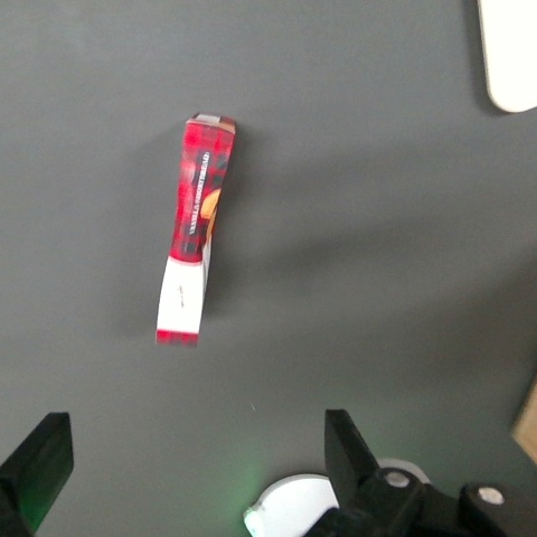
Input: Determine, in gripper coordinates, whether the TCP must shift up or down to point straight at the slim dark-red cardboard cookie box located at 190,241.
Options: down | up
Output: up
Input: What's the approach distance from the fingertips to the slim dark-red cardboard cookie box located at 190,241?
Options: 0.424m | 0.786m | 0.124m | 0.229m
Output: 0.229m
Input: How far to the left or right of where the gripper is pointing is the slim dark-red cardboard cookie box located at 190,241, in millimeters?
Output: Left: 18mm
